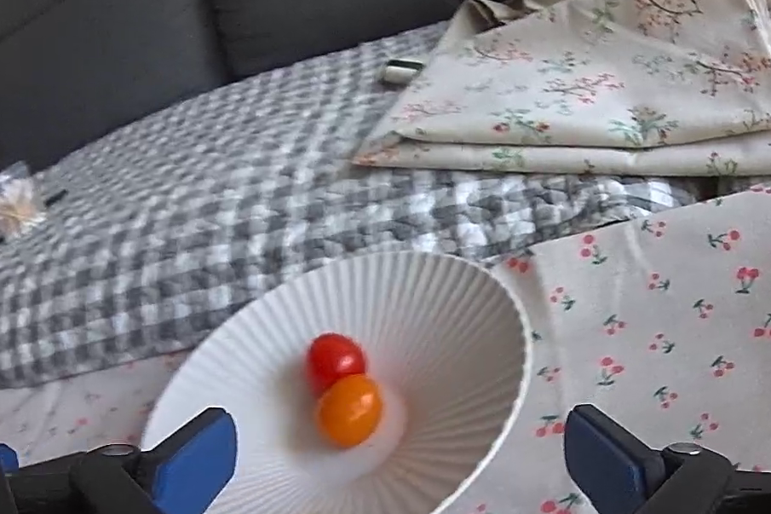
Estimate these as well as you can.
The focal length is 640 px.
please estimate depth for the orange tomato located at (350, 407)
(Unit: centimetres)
31.8 centimetres.

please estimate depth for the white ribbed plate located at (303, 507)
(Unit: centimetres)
29.3 centimetres.

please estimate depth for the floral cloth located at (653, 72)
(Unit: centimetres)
44.0 centimetres.

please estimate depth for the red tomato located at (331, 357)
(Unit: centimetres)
34.3 centimetres.

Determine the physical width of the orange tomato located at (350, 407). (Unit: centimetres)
3.8 centimetres.

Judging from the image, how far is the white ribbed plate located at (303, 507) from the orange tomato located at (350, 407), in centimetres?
5.7 centimetres.

